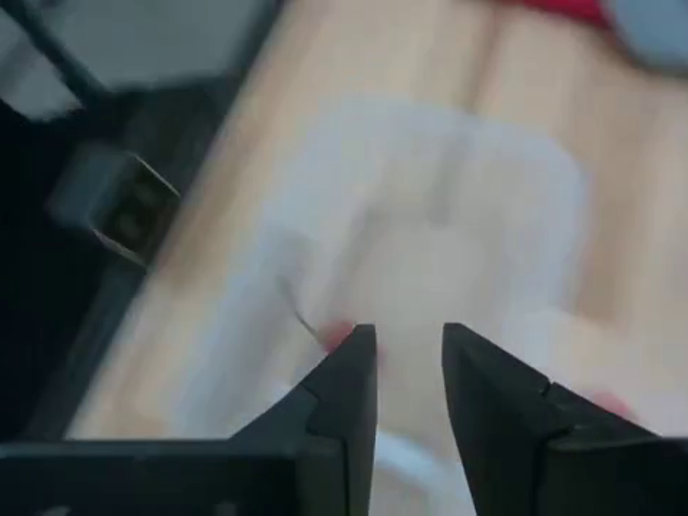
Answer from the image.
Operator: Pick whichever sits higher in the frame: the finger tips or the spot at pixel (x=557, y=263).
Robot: the spot at pixel (x=557, y=263)
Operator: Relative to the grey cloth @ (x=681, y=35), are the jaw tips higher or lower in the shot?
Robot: lower
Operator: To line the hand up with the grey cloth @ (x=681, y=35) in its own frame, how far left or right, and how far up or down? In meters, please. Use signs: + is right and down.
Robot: [0.158, -0.082]
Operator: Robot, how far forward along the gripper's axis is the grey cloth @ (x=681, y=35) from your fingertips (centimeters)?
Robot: 17.9
